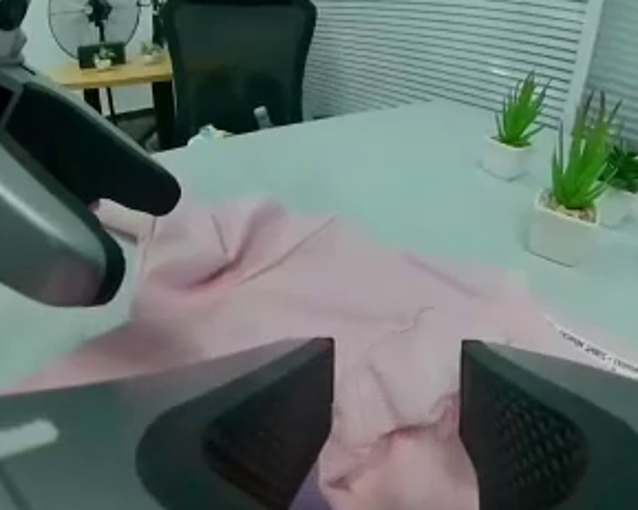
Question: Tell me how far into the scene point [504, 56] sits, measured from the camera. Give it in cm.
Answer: 61.3cm

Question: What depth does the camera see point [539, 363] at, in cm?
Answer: 7.7cm

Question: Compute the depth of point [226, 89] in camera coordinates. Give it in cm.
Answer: 104.9cm

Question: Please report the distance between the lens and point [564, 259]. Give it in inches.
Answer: 8.8in

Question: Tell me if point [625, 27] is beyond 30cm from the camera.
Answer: yes

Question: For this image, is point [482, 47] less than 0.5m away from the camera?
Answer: no

